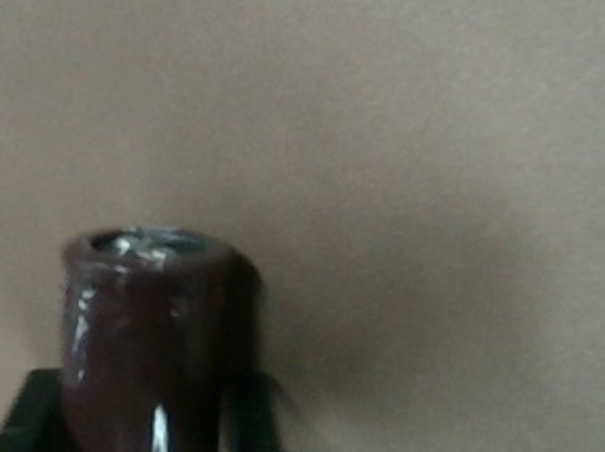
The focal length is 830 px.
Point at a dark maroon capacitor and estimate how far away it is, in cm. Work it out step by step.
Pixel: (158, 323)
Endpoints: (63, 417), (216, 420)
Span in the image = sqrt((216 - 63)^2 + (420 - 417)^2) = 153 px
Real span ≈ 2.6 cm
Distance from the camera = focal length * real span / span in the image = 830 * 2.6 / 153 = 14.1 cm
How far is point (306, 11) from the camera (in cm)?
14.7
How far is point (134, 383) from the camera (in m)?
0.134
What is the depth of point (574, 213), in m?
0.135
